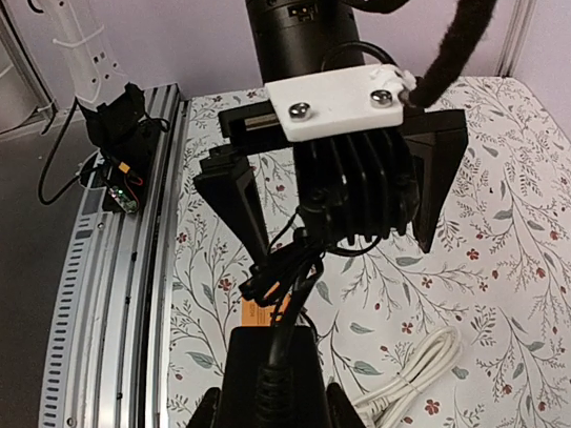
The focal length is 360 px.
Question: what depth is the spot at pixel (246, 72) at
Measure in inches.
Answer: 26.5 in.

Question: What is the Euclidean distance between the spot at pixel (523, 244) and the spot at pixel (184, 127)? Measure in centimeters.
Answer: 56.5 cm.

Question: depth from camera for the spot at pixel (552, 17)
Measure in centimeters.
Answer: 48.6 cm.

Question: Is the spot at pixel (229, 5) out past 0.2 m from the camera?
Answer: Yes.

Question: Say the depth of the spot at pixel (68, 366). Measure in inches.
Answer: 13.8 in.

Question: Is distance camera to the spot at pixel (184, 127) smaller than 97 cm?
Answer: Yes.

